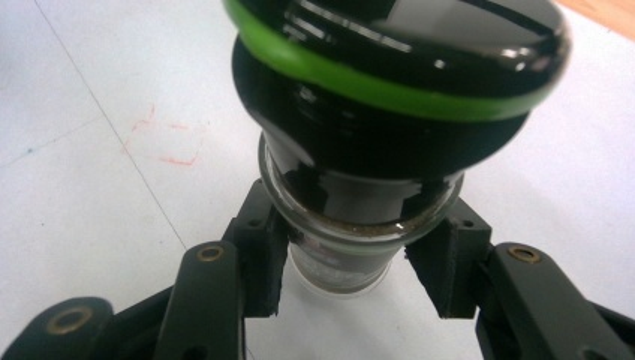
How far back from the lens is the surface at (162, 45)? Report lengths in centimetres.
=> around 21.4 cm
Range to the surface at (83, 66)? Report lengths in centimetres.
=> around 20.6 cm
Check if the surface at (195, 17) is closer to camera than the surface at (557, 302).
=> no
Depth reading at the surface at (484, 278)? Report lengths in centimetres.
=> around 7.0 cm
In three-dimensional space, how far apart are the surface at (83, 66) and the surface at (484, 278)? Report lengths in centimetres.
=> around 24.8 cm
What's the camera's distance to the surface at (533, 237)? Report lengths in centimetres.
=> around 14.9 cm
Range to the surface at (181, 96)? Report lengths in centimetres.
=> around 19.3 cm
